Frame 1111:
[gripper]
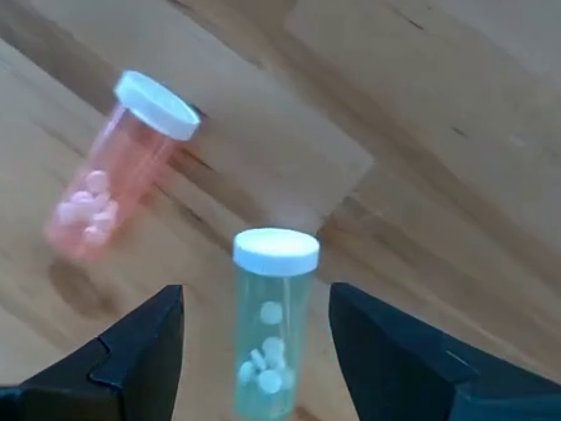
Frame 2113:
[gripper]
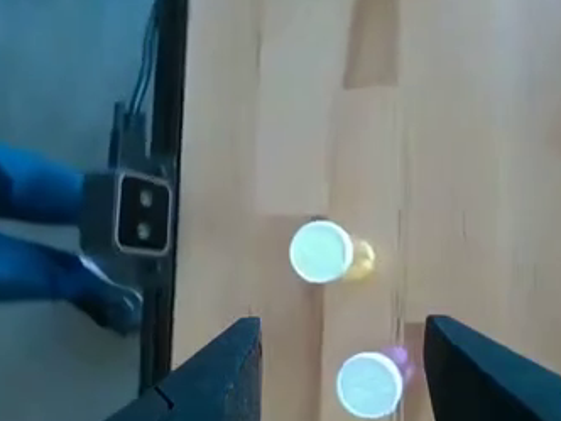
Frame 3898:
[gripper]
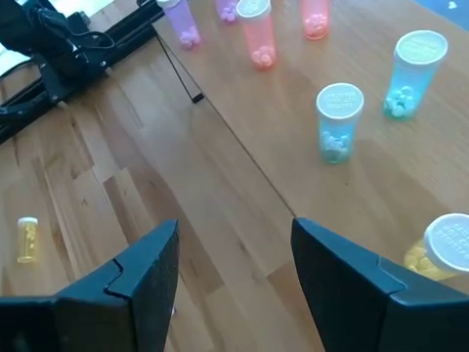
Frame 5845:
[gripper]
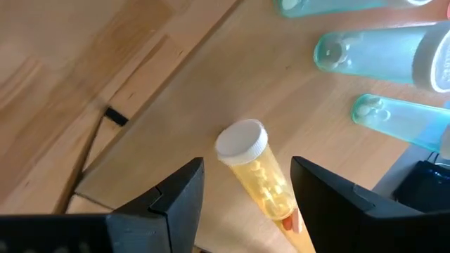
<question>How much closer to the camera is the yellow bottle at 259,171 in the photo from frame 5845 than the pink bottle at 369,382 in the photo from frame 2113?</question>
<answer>11.2 centimetres</answer>
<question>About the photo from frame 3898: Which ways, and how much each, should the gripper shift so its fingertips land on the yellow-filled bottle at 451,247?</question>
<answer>right by 9.6 centimetres / down by 2.3 centimetres / forward by 2.4 centimetres</answer>
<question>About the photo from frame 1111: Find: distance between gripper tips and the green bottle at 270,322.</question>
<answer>3.6 centimetres</answer>
